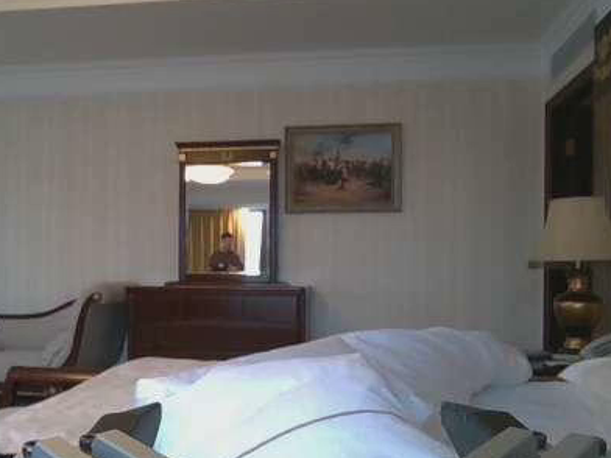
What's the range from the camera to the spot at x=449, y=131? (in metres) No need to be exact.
4.1
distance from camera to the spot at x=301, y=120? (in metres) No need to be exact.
4.2
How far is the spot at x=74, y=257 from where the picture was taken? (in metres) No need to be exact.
4.2
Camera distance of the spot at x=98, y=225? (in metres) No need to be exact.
4.2
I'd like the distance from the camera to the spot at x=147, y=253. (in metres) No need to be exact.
4.2
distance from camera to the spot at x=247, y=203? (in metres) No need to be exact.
4.1
